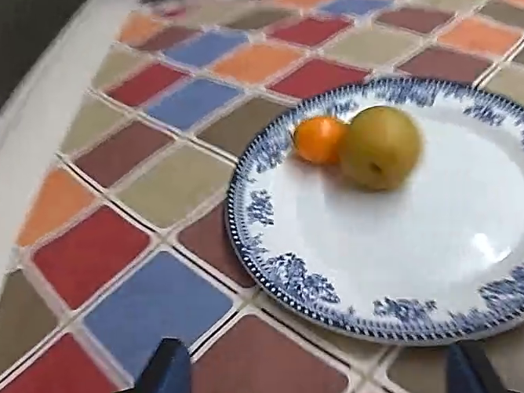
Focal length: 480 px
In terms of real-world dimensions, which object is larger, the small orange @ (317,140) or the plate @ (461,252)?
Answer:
The plate
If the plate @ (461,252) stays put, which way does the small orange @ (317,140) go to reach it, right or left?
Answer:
Right
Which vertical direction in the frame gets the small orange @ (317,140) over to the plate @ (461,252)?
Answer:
Down
